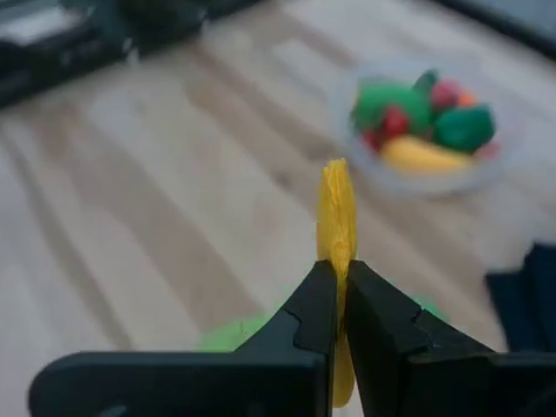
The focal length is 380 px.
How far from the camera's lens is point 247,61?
48.7 cm

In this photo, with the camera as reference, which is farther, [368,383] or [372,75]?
[372,75]

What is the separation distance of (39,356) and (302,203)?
240 mm

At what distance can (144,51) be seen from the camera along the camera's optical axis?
0.495 metres

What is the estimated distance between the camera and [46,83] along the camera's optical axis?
1.511 feet

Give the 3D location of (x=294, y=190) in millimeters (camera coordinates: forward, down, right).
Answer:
(367, -17, 17)

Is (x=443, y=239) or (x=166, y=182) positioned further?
(x=166, y=182)

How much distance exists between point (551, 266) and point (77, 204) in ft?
1.378

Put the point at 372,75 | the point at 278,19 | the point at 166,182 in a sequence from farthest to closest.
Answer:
the point at 278,19 > the point at 372,75 > the point at 166,182

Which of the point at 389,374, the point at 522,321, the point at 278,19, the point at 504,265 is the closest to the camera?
the point at 389,374

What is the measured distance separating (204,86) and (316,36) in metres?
0.175

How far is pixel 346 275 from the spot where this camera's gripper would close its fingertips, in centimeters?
1.3

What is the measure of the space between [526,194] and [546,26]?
29.3 cm

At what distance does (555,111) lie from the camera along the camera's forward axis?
0.415m

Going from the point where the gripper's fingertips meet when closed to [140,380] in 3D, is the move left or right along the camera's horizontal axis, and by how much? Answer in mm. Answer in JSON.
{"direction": "left", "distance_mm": 31}

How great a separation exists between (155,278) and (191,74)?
271mm

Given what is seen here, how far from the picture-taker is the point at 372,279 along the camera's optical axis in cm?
9.0

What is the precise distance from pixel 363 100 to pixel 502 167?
160mm

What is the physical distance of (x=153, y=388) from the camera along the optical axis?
37 millimetres

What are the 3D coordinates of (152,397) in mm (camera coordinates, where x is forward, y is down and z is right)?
(37, 18, -12)

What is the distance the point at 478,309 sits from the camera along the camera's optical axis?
291 mm

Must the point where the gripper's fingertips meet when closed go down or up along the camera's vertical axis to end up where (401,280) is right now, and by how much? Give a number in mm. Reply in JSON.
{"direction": "down", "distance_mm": 41}

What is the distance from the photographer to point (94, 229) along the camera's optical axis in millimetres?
351

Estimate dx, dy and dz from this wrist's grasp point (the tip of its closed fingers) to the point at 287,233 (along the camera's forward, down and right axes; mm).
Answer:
(232, 3, -9)

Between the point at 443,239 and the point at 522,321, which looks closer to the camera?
the point at 522,321

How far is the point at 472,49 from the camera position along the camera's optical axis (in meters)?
0.488

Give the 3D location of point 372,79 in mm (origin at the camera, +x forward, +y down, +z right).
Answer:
(454, -158, 116)
